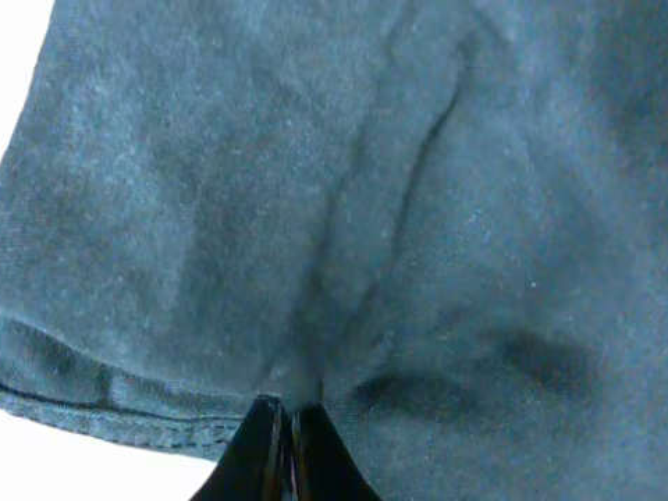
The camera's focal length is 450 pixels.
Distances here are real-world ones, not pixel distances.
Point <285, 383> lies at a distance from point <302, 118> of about 6.1 cm.
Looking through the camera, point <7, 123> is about 8.9 cm away.
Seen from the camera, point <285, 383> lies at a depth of 10.5 cm.
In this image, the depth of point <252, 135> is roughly 10.0 cm.
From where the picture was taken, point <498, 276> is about 11.0 cm away.
